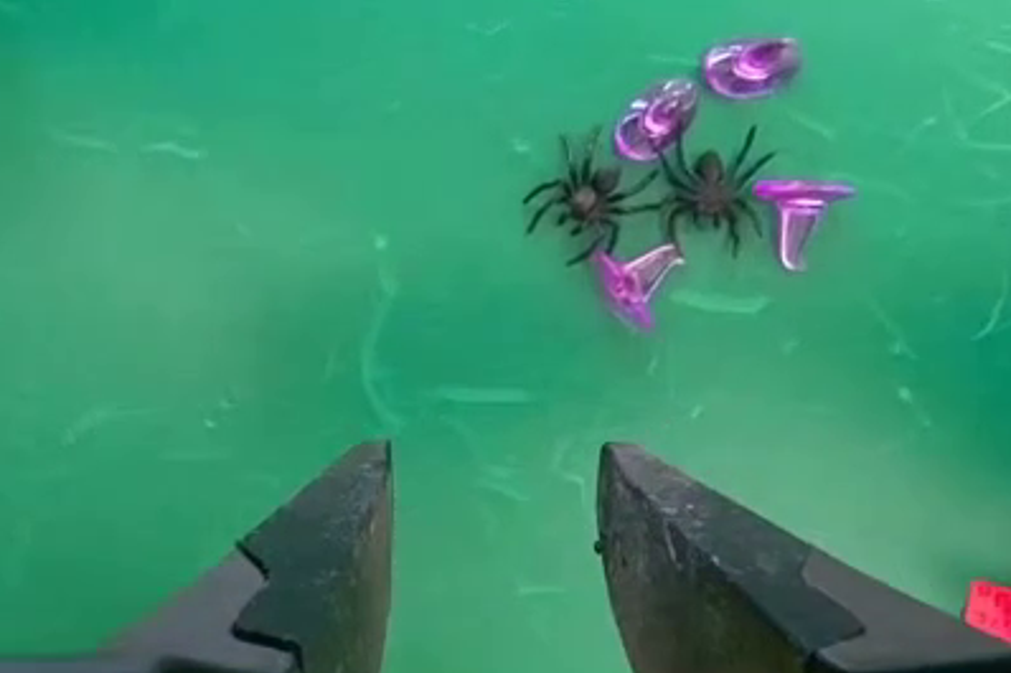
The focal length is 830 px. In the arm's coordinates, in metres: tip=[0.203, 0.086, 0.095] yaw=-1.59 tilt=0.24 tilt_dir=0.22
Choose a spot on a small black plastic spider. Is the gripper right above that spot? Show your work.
Small black plastic spider: at (585, 199)
Spot straight below the gripper: (502, 371)
Gap right in the picture ≈ 0.020 m
Gap up in the picture ≈ 0.043 m
Picture right, in the arm's axes = (cos(yaw), sin(yaw)) = (cos(-1.59), sin(-1.59)) = (-0.019, -1.000)
Picture up, in the arm's axes = (-sin(yaw), cos(yaw)) = (1.000, -0.019)
Move = gap right · picture right + gap up · picture up = 0.020 · (-0.019, -1.000) + 0.043 · (1.000, -0.019) = (0.043, -0.021) m
New position = tip + move = (0.203, 0.086) + (0.043, -0.021) = (0.246, 0.065) m
Length of the move = √(0.043² + (-0.021)²) = 0.048 m
Lined up (within 0.02 m)? 0.048 ≥ 0.02, so no
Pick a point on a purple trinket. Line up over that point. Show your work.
Purple trinket: at (750, 64)
Spot straight below the gripper: (502, 371)
Gap right in the picture ≈ 0.061 m
Gap up in the picture ≈ 0.076 m
Picture right, in the arm's axes = (cos(yaw), sin(yaw)) = (cos(-1.59), sin(-1.59)) = (-0.019, -1.000)
Picture up, in the arm's axes = (-sin(yaw), cos(yaw)) = (1.000, -0.019)
Move = gap right · picture right + gap up · picture up = 0.061 · (-0.019, -1.000) + 0.076 · (1.000, -0.019) = (0.075, -0.062) m
New position = tip + move = (0.203, 0.086) + (0.075, -0.062) = (0.278, 0.024) m
Length of the move = √(0.075² + (-0.062)²) = 0.097 m
Lined up before the move (within 0.02 m)? 0.097 ≥ 0.02, so no
